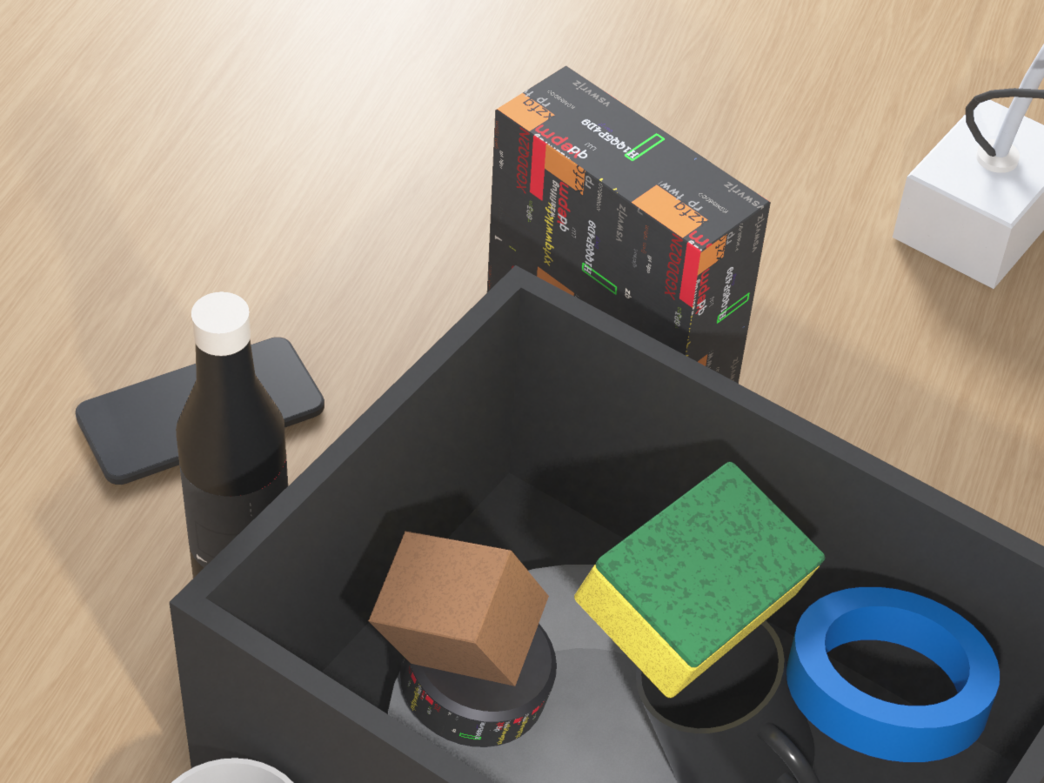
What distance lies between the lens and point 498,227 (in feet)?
4.465

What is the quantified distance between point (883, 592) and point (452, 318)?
41.0 centimetres

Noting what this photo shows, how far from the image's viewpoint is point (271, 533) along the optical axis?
3.638 feet

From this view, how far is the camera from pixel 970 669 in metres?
1.115

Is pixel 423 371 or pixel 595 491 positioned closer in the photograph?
pixel 423 371

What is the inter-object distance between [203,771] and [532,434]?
0.317m

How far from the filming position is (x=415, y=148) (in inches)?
61.44

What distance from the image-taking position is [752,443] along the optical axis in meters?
1.196

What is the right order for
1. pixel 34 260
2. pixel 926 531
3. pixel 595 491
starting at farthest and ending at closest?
pixel 34 260, pixel 595 491, pixel 926 531

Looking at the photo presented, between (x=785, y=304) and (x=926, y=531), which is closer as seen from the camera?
(x=926, y=531)

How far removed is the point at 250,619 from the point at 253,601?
0.012m

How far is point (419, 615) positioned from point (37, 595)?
276mm

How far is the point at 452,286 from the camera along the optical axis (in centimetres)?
146.9

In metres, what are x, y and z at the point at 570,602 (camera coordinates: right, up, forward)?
(0.029, -0.125, 1.277)

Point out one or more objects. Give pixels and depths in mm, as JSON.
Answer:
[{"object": "sponge", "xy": [698, 578], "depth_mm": 1104}]

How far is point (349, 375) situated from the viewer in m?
1.411

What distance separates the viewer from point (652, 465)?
126.4 centimetres

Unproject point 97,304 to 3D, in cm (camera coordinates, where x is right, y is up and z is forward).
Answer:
(-28.4, 5.9, 144.4)
